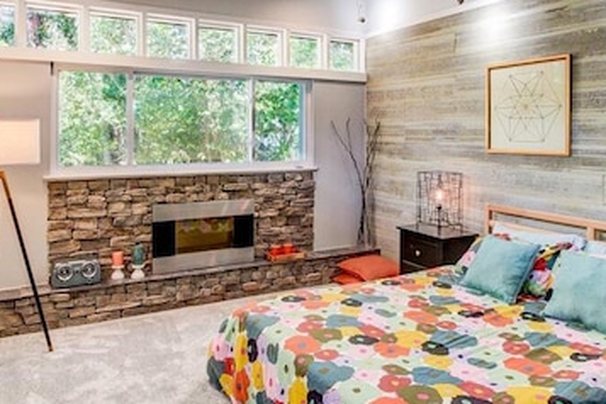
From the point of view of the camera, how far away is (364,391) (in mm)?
2255

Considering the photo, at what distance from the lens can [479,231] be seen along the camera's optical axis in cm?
454

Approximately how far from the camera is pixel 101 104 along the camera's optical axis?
4.61 m

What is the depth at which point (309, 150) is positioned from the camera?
18.7ft

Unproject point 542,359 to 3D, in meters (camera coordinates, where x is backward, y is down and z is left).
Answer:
(-2.58, 0.72, -1.12)

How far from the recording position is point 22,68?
418 cm

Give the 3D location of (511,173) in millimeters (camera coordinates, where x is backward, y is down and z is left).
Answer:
(-4228, -240, -1665)

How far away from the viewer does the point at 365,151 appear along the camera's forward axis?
19.6ft

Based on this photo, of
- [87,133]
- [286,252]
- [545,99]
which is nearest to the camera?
[545,99]

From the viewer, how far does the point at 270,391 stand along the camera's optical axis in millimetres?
2700

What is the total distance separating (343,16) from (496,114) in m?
2.30

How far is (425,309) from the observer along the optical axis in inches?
127

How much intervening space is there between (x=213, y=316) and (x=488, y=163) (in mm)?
2696

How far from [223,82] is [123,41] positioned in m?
1.06

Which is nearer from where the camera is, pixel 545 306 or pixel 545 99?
pixel 545 306

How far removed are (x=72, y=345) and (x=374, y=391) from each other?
2685 mm

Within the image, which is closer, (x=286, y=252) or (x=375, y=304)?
(x=375, y=304)

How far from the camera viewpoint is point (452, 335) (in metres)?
2.83

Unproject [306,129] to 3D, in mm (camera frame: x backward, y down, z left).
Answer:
(-5679, -807, -31)

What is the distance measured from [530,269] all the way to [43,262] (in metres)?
3.79

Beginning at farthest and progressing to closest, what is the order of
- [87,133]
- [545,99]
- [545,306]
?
[87,133] → [545,99] → [545,306]

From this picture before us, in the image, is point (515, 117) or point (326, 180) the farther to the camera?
point (326, 180)

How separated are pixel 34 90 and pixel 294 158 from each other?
266 cm
